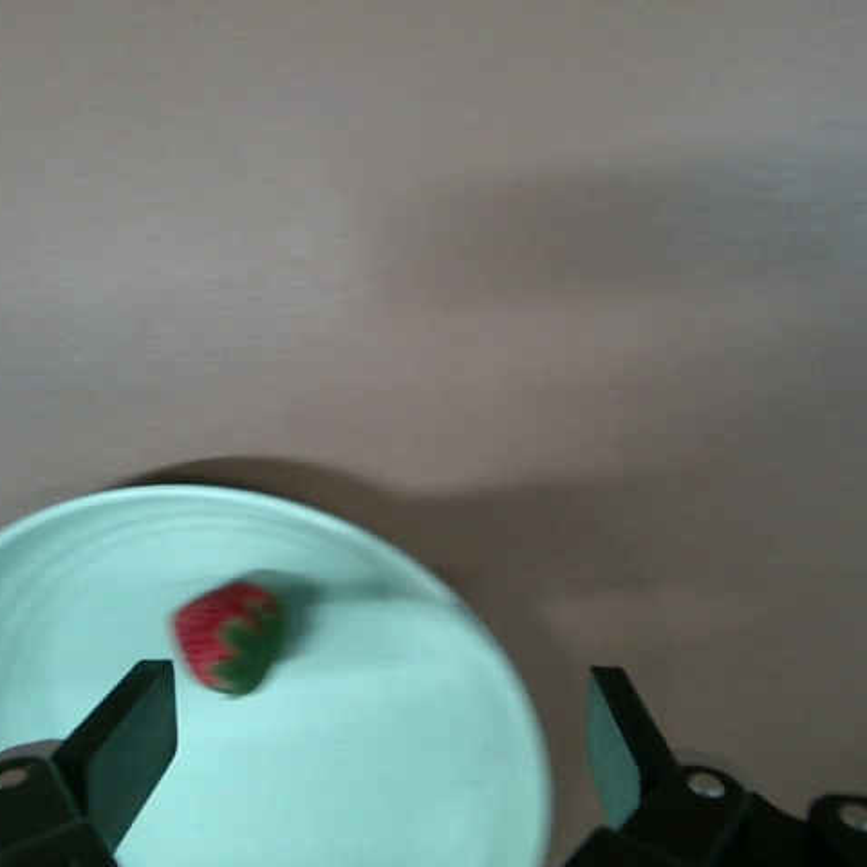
would moving the red strawberry at x=230, y=631 left put more distance between it and the gripper? Format: JSON
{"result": true}
If the red strawberry at x=230, y=631 stays put, which way does the pale mint-green plate at x=387, y=745 go to reach it, right or left? Format: JSON
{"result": "left"}
